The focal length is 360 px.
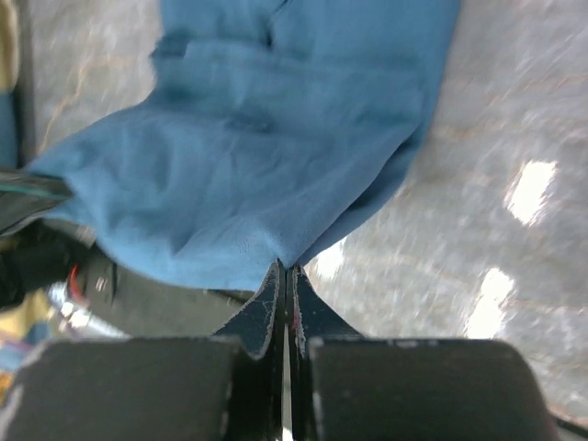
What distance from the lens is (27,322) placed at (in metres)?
0.497

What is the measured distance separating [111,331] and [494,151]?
465 millimetres

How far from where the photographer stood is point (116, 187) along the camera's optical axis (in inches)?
9.04

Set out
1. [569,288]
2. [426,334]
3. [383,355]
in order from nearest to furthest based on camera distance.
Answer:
[383,355] → [569,288] → [426,334]

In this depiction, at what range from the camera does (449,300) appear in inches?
9.99

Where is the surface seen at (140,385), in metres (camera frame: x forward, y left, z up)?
(0.031, 0.013, -0.014)

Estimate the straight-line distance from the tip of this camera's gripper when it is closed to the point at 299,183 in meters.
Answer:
0.117

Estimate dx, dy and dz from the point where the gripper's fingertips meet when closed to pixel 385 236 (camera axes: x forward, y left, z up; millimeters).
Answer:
(116, -71, 10)

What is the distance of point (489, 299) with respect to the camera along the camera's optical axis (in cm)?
24.1

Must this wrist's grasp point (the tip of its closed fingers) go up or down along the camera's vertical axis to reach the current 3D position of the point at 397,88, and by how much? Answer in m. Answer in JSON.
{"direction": "up", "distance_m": 0.108}

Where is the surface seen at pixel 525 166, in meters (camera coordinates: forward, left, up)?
(0.215, -0.140, 0.033)

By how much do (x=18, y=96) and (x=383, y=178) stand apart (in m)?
0.467

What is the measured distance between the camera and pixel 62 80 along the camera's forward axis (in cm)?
39.7

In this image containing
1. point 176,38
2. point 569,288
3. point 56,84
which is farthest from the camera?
point 56,84

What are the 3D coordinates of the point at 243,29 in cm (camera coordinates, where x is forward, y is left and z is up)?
(28.0, 3.9, 15.0)

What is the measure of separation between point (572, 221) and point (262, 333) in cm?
21.7

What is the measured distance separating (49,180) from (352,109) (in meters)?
0.207

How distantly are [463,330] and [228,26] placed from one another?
0.292m

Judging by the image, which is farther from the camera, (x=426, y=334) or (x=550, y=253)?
(x=426, y=334)

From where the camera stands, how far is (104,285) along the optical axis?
1.433ft

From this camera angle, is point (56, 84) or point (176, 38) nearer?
point (176, 38)

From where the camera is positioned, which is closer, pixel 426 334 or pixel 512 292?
pixel 512 292

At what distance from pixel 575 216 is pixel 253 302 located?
0.686ft

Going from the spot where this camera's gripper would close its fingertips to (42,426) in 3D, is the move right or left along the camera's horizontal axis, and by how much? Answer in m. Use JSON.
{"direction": "left", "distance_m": 0.019}

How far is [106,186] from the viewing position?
9.03 inches

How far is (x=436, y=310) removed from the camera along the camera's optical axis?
25.9cm

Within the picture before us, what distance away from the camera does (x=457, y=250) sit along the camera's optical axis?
24.3 cm
